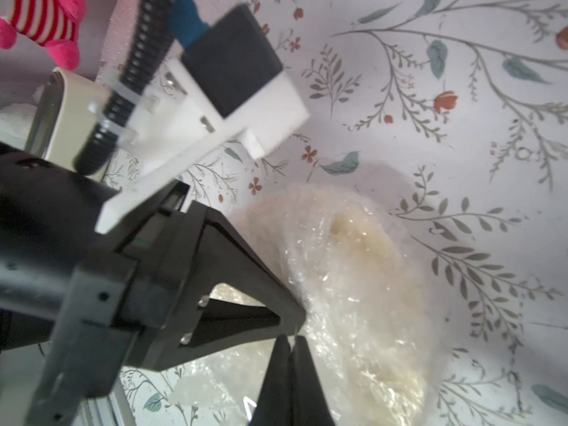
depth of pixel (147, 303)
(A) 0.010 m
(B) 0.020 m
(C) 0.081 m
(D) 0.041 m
C
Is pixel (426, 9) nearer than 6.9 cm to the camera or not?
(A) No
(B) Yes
A
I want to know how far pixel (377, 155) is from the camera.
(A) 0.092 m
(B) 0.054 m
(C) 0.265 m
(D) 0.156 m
D
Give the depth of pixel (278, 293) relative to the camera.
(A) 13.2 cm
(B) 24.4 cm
A
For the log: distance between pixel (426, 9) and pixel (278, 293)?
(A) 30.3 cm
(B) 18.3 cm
B
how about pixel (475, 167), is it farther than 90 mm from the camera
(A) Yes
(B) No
A
